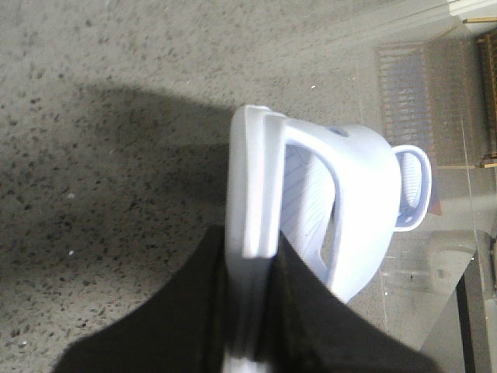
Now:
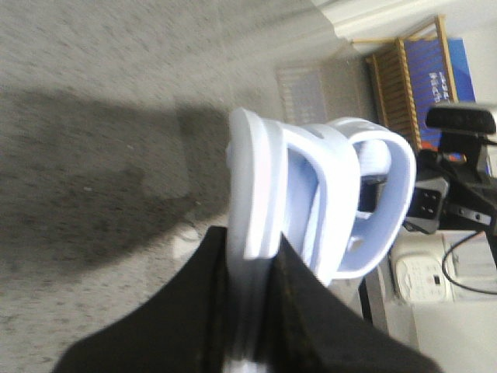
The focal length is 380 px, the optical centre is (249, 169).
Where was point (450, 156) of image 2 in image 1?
out of view
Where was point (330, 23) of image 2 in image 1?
[445, 2]
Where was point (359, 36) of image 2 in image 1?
[474, 15]
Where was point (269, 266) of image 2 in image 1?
on the gripper
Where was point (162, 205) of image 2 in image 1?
hidden
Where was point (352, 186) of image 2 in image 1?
moved
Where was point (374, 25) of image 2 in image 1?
[493, 2]
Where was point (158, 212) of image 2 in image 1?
hidden
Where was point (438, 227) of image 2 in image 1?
out of view
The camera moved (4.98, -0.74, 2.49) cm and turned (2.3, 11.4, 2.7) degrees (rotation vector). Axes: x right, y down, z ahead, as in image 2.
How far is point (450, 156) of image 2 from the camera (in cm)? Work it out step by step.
In image 1: out of view, so can't triangulate
Depth by eye ≈ 37.7 cm
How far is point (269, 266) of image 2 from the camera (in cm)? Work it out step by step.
In image 1: it moves with the camera, so can't triangulate
Depth by eye ≈ 10.1 cm
